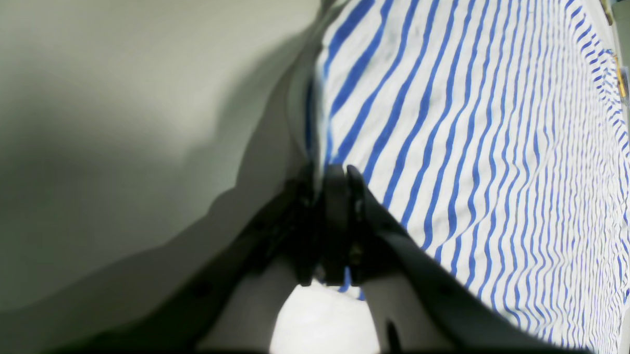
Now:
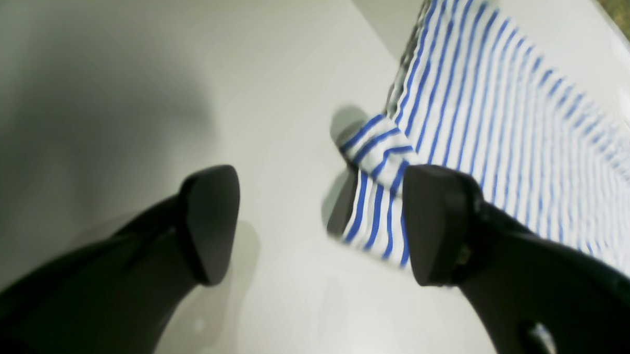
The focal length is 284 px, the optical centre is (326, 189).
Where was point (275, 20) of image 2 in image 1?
out of view
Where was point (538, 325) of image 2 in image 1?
on the gripper
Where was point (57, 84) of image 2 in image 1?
out of view
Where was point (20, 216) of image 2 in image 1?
out of view
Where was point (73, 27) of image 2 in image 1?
out of view
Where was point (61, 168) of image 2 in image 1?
out of view
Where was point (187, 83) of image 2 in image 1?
out of view
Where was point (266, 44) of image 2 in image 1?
out of view
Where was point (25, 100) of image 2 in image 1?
out of view
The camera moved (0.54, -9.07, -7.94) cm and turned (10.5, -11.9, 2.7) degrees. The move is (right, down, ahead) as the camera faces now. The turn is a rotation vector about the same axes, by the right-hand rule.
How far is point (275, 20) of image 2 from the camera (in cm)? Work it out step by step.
Match in image 1: out of view, so can't triangulate
Estimated depth ≈ 24.4 cm
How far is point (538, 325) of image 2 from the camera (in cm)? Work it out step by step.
Match in image 1: it moves with the camera, so can't triangulate
Estimated depth ≈ 5.9 cm
